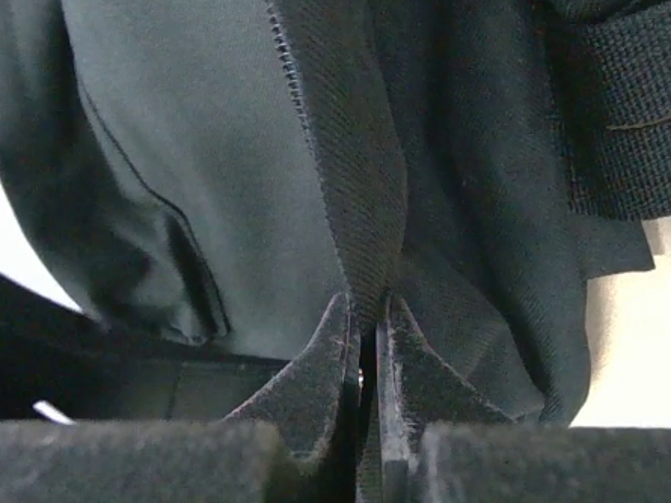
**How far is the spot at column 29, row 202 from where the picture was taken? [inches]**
11.5

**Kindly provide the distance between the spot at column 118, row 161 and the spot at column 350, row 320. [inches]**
7.2

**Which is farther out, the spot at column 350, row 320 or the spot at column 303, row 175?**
spot at column 303, row 175

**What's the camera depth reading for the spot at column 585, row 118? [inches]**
5.8

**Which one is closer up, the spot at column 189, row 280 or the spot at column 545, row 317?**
spot at column 545, row 317

